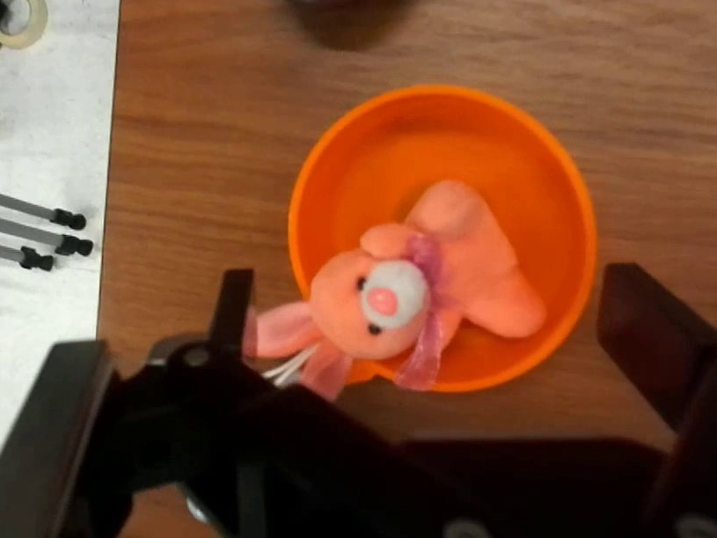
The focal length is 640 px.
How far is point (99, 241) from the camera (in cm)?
113.6
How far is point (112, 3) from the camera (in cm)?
111.6
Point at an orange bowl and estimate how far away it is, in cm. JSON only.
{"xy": [431, 134], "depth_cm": 21.1}
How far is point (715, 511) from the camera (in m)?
0.07
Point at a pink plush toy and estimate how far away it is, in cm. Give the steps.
Pixel: (431, 275)
Opposite edges: (304, 367), (509, 243)
Span in the image = sqrt((509 - 304)^2 + (367 - 243)^2) = 240 px
Real span: about 7.1 cm
Distance = focal length * real span / span in the image = 640 * 7.1 / 240 = 18.9 cm
